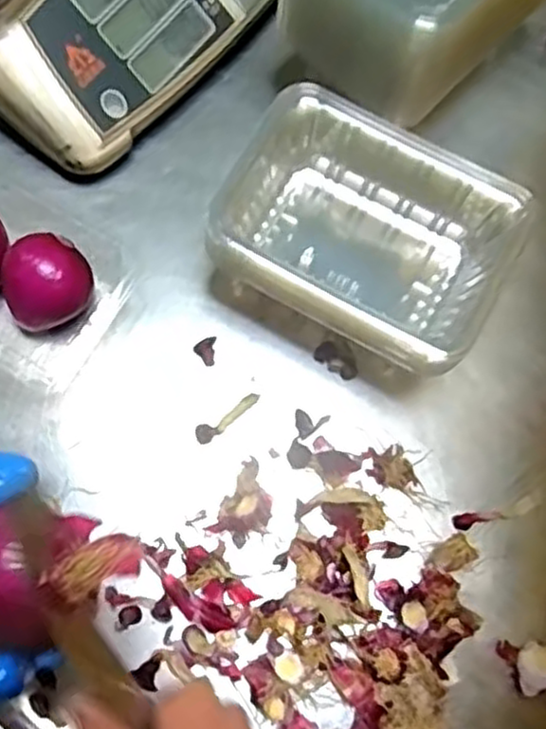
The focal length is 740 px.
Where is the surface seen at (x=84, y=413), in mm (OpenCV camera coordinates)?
(-134, 36, 509)

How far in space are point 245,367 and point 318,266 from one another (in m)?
0.085

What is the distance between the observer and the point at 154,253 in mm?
549

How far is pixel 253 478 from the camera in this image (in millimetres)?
492

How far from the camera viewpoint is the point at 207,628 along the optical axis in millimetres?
462

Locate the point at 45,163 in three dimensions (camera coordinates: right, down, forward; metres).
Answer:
(-0.177, -0.153, 0.569)

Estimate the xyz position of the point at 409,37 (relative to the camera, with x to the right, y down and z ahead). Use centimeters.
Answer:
(8.4, -20.6, 50.3)

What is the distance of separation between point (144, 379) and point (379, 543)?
197 millimetres

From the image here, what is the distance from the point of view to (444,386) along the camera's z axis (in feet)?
1.766

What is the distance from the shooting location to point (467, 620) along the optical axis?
1.556 ft

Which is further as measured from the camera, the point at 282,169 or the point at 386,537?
the point at 282,169

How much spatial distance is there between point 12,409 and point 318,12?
13.86 inches

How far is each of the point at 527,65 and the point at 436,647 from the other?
18.49 inches

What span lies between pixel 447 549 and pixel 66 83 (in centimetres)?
41.8

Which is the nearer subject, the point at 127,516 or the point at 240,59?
the point at 127,516

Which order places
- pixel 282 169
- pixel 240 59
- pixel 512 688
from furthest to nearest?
pixel 240 59
pixel 282 169
pixel 512 688

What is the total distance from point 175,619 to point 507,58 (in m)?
0.518

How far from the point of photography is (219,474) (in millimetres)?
499

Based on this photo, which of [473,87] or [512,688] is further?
[473,87]

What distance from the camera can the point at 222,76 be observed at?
2.012 feet

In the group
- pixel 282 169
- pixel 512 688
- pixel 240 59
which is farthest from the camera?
pixel 240 59

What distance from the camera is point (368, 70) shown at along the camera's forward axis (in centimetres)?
55.6

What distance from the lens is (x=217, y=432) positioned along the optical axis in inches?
19.86
